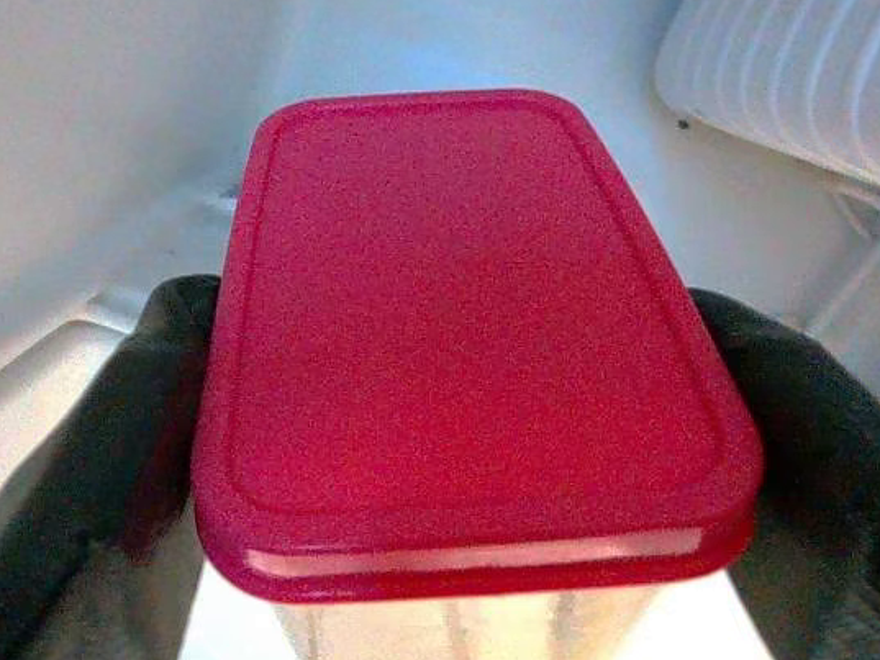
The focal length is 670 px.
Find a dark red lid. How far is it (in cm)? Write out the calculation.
Location: (471, 330)
Edges: (209, 360), (707, 333)
Size in pixels = sqrt((707 - 209)^2 + (360 - 333)^2) = 499 px
Physical size ≈ 5.5 cm
Depth = focal length * physical size / size in pixels = 670 * 5.5 / 499 = 7.4 cm
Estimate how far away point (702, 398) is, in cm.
6.8
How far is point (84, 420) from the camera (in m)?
0.063
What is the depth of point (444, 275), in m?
0.082
